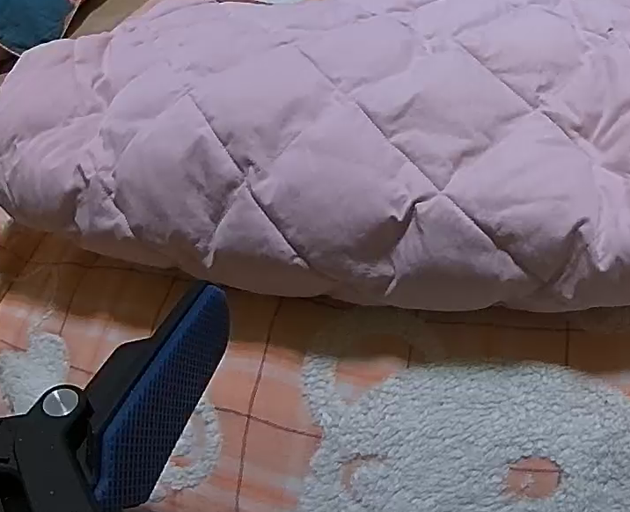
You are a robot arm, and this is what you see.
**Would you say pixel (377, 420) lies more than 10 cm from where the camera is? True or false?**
True.

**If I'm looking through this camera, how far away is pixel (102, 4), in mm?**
875 mm.

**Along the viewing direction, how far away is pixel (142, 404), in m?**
0.090 m.

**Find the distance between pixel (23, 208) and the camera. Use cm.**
32.5 cm.

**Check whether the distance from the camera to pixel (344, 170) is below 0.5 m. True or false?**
True.

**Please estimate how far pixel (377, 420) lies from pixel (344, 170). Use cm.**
12.7 cm.

